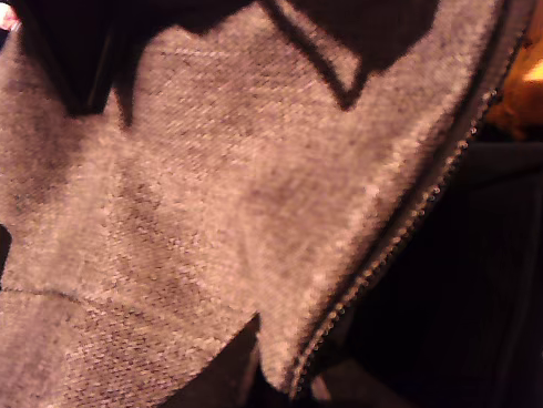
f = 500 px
Which is farther away in this picture, the point at (192, 152) or the point at (330, 381)?
Answer:
the point at (192, 152)
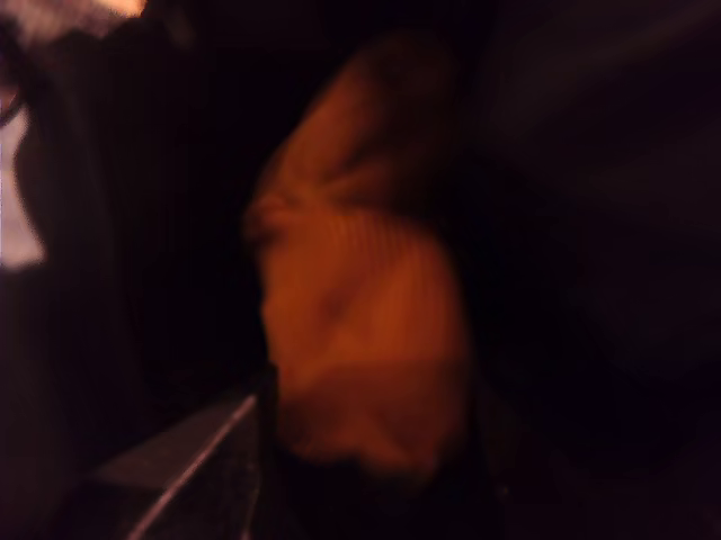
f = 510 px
Which is farther away in this picture, the point at (423, 468) or the point at (230, 468)?
Answer:
the point at (423, 468)
